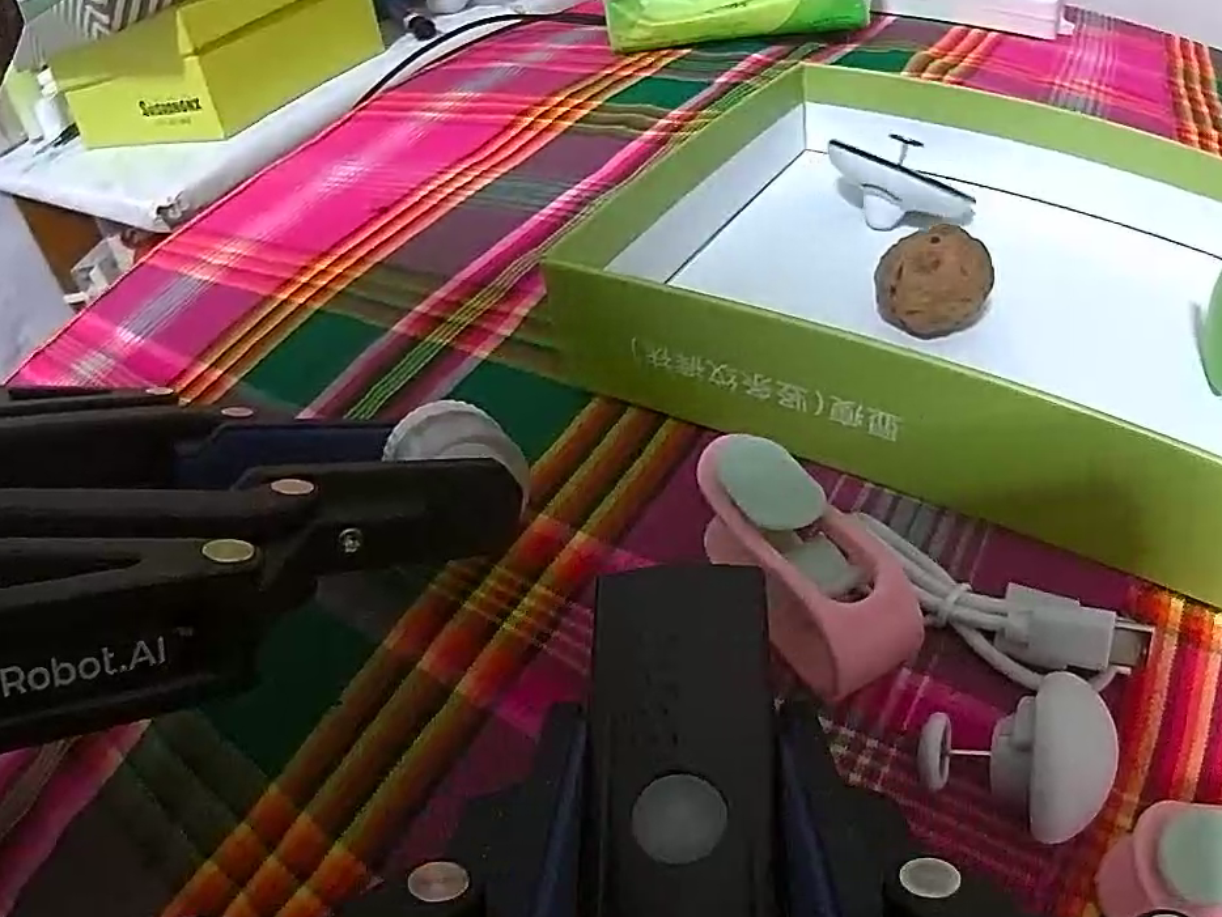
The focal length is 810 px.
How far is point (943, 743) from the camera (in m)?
0.12
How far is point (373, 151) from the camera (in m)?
0.32
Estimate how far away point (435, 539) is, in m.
0.14
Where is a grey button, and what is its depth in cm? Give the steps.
Pixel: (678, 823)
Edges: (645, 852), (712, 785)
Span in the image = sqrt((712 - 645)**2 + (852 - 785)**2) = 95 px
Real span ~ 1.2 cm
Distance = focal length * real span / span in the image = 810 * 1.2 / 95 = 10.2 cm
